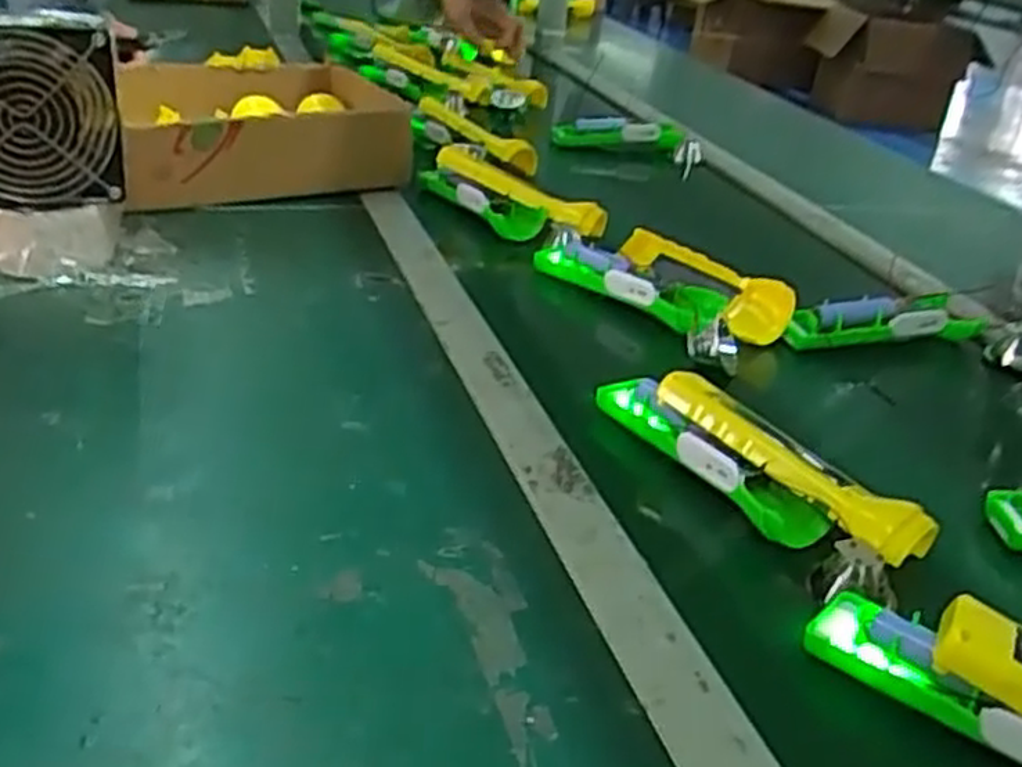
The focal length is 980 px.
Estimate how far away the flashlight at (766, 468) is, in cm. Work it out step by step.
Endpoints: (603, 384), (906, 561)
Real span ≈ 19.7 cm
Span in the image = √((906 - 603)² + (561 - 384)²) = 351 px
Depth = focal length · real span / span in the image = 980 · 19.7 / 351 = 55.0 cm
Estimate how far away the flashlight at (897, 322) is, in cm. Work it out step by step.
Endpoints: (783, 335), (986, 322)
Real span ≈ 15.9 cm
Span in the image = √((986 - 783)² + (335 - 322)²) = 203 px
Depth = focal length · real span / span in the image = 980 · 15.9 / 203 = 76.8 cm
